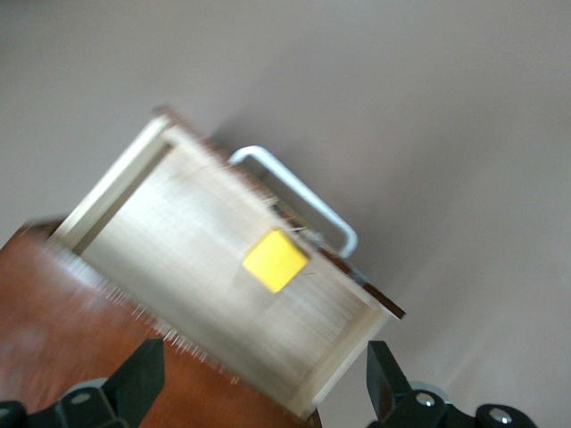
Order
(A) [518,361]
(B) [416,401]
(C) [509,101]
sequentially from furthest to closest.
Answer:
(A) [518,361] > (C) [509,101] > (B) [416,401]

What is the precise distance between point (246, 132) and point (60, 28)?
11.33 inches

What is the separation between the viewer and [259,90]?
0.506m

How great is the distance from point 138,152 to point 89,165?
0.681ft

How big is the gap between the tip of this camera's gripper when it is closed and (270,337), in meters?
0.256

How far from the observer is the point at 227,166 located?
0.339 meters

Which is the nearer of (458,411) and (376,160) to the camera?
(458,411)

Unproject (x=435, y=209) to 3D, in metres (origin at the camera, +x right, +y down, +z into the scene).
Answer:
(0.235, -0.013, 0.549)

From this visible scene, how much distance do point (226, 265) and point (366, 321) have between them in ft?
0.571

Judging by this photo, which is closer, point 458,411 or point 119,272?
point 458,411

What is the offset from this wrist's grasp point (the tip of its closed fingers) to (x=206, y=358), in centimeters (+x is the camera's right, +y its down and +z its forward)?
(-6.5, 6.8, 15.4)

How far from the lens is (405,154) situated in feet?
1.760

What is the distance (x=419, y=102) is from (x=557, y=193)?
28.1cm

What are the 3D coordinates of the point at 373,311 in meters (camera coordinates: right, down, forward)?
(0.098, 0.109, 0.400)

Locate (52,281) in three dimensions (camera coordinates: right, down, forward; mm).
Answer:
(-205, 55, 297)

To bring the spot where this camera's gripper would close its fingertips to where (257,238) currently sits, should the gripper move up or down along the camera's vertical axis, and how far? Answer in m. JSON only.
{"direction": "up", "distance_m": 0.038}

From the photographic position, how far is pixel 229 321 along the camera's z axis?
398mm

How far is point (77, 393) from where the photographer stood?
10.8 cm

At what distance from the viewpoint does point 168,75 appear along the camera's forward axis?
0.490 meters

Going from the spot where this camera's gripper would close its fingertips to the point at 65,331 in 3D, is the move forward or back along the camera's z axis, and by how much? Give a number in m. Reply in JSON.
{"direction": "forward", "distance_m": 0.138}

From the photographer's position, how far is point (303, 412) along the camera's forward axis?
14.42 inches

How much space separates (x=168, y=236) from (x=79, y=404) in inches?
11.53

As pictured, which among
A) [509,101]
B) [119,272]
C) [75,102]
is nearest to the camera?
[119,272]

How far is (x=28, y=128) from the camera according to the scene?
18.77 inches

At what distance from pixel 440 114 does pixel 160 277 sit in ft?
1.533

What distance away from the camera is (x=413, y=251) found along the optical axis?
0.552 m

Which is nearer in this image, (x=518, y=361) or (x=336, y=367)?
(x=336, y=367)
